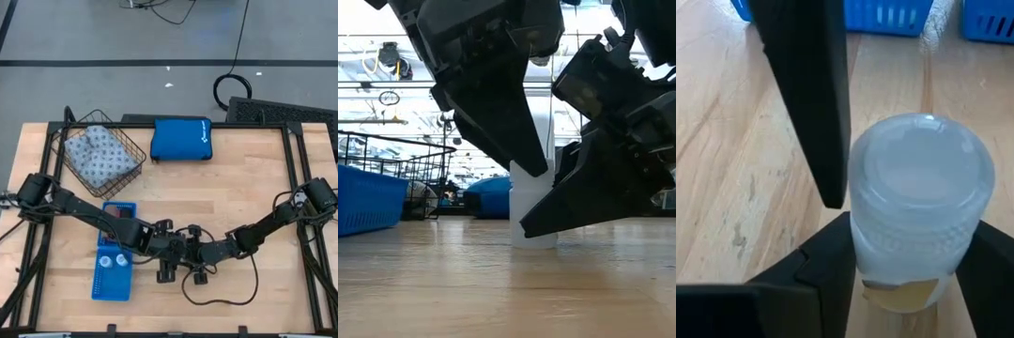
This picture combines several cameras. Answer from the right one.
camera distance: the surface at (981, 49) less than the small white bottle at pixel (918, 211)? nope
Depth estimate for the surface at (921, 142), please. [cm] 6cm
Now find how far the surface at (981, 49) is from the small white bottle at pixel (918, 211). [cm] 18cm
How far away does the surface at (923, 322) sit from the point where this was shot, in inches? 4in
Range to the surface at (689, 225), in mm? 127mm
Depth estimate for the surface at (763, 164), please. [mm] 143mm
